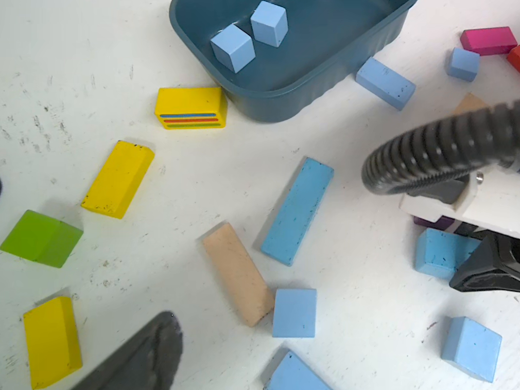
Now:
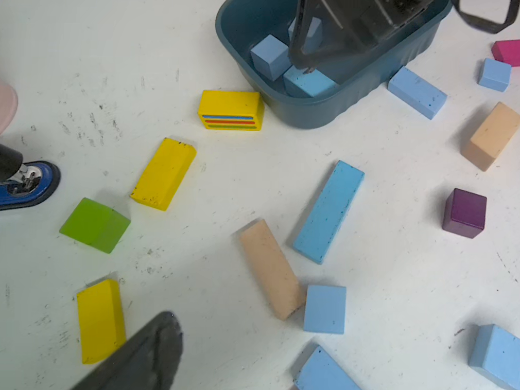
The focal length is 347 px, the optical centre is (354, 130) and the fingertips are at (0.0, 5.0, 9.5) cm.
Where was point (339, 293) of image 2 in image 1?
[309, 296]
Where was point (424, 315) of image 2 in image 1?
[397, 311]
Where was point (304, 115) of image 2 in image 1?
[268, 109]
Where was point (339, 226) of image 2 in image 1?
[308, 226]
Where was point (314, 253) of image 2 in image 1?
[283, 255]
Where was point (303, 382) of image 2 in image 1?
[274, 389]
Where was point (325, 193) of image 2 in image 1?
[293, 191]
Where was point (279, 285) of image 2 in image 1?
[246, 291]
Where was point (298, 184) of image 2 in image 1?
[265, 183]
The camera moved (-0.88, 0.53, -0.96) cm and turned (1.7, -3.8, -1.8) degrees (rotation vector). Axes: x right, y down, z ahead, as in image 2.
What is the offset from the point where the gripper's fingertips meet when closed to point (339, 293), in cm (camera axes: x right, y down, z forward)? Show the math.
Match in image 1: (309, 296)
Lens distortion: small
Without the rotation = (309, 296) rotated by (-1.7, 3.8, 1.8) degrees = (326, 306)
Parallax in x = 326 - 339 = -13 px
Pixels from centre = 326 - 354 = -28 px
Depth = (focal length * move right - pixels from centre * move ahead) / parallax = (347 * (-0.88) - (-28) * (-0.96)) / (-13) = (-305.36 - 26.88) / (-13) = -332.24 / (-13) = 25.6 cm
Right of the camera ~ -1.1 cm
Down from the camera ~ 11.3 cm
Offset = (right, down, depth) - fingertips = (-1.1, 11.3, 25.6) - (0.0, 5.0, 9.5) = (-1.1, 6.3, 16.1) cm
Between the fingers? no
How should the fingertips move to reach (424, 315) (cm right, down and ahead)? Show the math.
Match in image 1: (397, 311)
Lens distortion: small
Without the rotation = (397, 311) rotated by (-1.7, 3.8, 1.8) degrees = (415, 328)
Parallax in y = 328 - 315 = 13 px
Pixels from centre = 328 - 130 = 198 px
Depth = (focal length * move down - pixels from centre * move ahead) / parallax = (347 * 0.53 - 198 * (-0.96)) / 13 = (183.91 - (-190.08)) / 13 = 373.99 / 13 = 28.8 cm
Right of the camera ~ 5.8 cm
Down from the camera ~ 14.4 cm
Offset = (right, down, depth) - fingertips = (5.8, 14.4, 28.8) - (0.0, 5.0, 9.5) = (5.8, 9.4, 19.3) cm
Between the fingers? no
